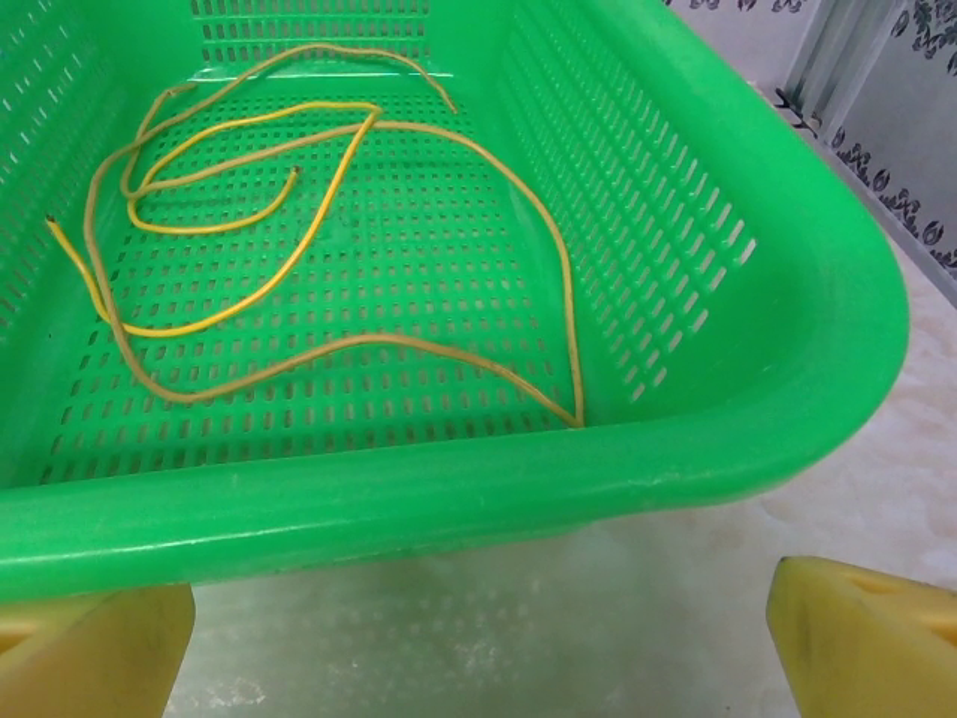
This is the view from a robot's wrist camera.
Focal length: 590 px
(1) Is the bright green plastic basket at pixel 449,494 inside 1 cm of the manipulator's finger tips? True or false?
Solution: False.
